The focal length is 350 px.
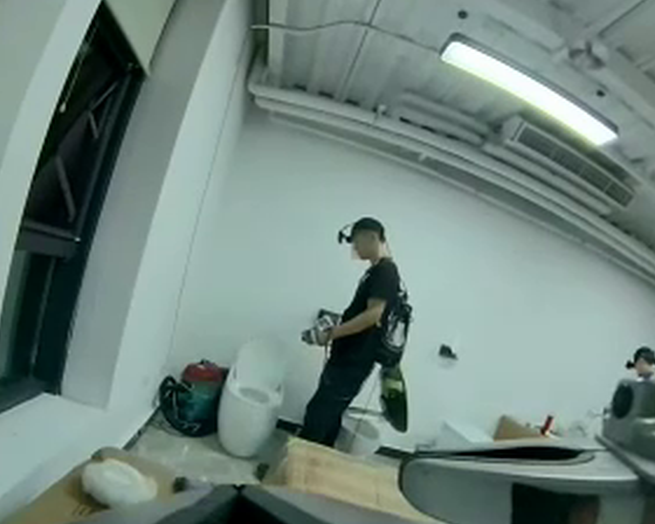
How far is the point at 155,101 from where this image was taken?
1.334 metres

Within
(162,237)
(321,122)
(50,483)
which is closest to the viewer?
(50,483)

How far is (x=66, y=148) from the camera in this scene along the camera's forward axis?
1.205m

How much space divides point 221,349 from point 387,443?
1.726 meters

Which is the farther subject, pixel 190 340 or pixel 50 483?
pixel 190 340

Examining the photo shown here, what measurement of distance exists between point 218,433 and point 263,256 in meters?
1.426

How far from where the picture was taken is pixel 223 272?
2.740 m

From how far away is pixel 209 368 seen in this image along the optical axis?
2479mm

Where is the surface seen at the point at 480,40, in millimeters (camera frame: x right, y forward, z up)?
(991, 2089, 1382)

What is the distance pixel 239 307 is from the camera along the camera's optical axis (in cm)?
274.7

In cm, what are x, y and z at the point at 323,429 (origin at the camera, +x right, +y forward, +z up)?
(0.8, 209.0, -105.2)

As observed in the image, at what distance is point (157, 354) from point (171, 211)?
36.57 inches

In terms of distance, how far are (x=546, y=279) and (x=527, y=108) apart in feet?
5.717

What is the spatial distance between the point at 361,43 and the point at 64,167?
2.120m

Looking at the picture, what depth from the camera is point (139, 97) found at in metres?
1.318

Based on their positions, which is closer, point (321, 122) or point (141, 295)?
point (141, 295)

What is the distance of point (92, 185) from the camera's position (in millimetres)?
1219

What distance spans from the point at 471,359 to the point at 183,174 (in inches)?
114.93

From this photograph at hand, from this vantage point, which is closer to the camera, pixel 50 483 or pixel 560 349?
pixel 50 483

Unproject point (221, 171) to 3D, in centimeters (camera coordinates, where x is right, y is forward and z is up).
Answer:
(-72.8, 241.5, 65.4)

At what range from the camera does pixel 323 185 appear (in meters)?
3.005

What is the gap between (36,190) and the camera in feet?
3.780

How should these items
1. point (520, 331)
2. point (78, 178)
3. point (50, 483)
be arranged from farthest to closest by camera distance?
point (520, 331) > point (78, 178) > point (50, 483)
